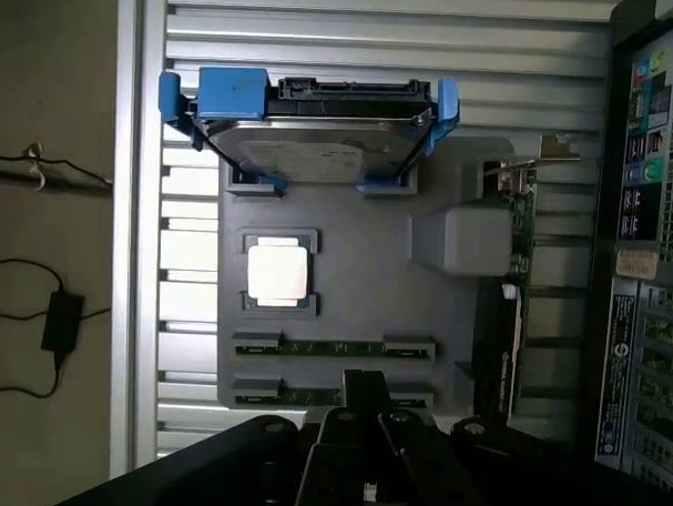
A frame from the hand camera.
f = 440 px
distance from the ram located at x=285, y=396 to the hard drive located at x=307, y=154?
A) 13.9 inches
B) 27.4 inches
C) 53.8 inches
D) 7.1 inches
D)
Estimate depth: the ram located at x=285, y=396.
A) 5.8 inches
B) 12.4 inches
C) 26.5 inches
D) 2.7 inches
B)
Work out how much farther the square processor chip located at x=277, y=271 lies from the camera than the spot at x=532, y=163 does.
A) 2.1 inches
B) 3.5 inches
B)
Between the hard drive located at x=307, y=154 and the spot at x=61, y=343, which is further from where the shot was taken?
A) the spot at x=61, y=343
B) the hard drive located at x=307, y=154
A)
